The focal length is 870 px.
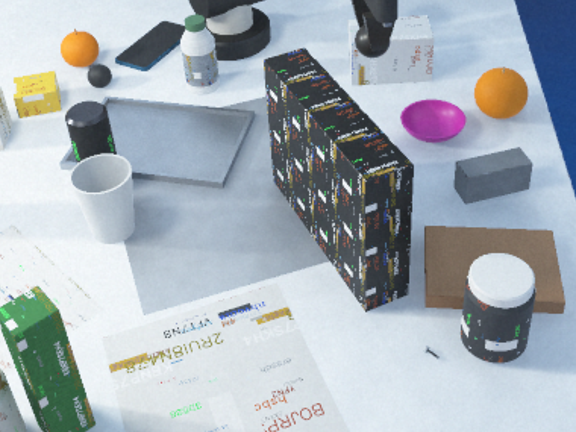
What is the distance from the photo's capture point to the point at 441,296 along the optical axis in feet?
3.25

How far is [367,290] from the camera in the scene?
983 mm

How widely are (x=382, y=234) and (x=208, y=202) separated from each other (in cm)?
30.8

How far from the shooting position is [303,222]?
1.11m

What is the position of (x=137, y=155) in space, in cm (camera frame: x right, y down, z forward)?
(-21.4, -8.6, 123.6)

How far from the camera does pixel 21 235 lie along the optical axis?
1.13 m

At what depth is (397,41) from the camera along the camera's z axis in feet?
4.21

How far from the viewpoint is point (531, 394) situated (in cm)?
91.6

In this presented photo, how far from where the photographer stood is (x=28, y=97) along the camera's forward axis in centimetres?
130.2

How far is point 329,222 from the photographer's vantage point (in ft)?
3.34

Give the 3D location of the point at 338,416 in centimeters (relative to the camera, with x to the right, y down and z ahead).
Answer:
(5.2, 20.2, 91.1)

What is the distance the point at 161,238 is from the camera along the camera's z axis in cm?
111.4

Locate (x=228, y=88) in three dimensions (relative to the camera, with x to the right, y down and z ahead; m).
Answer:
(-0.094, -0.199, 1.351)
